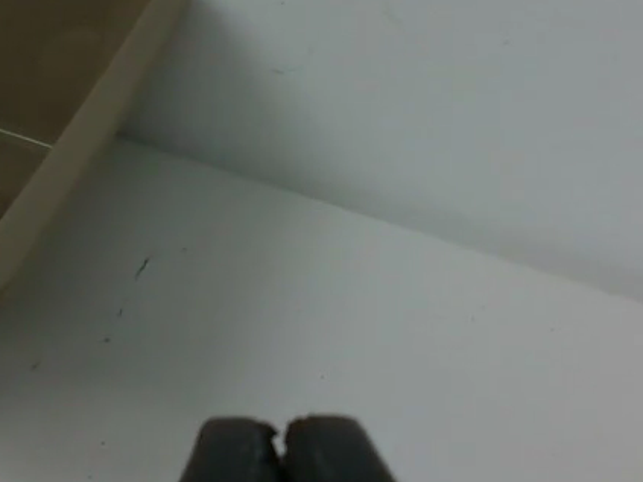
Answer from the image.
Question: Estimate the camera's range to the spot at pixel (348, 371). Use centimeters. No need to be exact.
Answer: about 52 cm

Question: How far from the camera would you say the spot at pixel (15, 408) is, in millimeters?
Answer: about 470 mm

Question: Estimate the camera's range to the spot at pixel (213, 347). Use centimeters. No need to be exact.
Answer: about 51 cm

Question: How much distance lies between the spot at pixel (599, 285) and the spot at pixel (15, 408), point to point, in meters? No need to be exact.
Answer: about 0.26 m

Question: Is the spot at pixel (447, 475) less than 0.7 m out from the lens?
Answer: yes

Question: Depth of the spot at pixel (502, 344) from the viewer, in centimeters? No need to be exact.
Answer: about 55 cm

